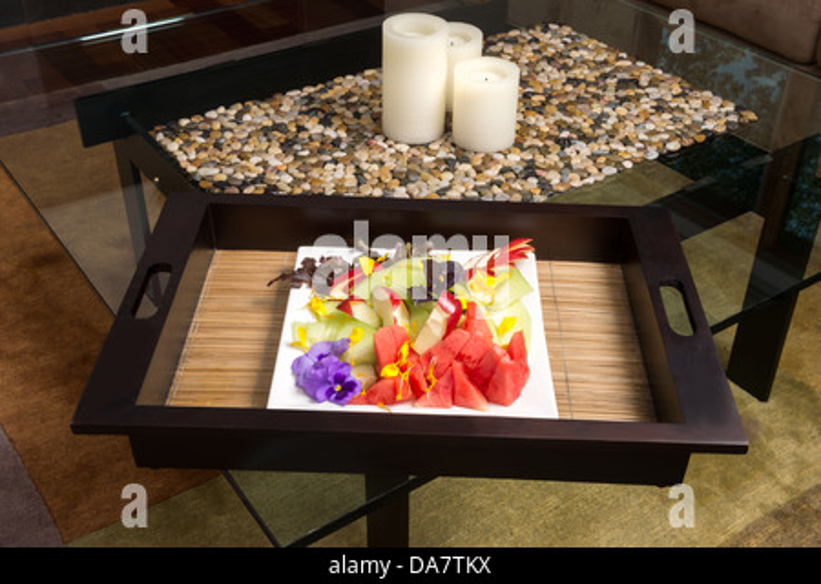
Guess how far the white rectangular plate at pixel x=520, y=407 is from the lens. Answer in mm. That's 1248 mm.
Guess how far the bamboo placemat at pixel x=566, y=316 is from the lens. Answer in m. Approximately 1.367 m.
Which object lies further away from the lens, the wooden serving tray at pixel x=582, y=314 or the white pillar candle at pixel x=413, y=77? the white pillar candle
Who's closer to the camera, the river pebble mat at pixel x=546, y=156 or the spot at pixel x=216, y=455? Should be the spot at pixel x=216, y=455.
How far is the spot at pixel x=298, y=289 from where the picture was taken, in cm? Somewhere near 137.3 cm.
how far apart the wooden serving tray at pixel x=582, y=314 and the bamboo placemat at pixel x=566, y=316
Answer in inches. Straight line: 0.6 in.
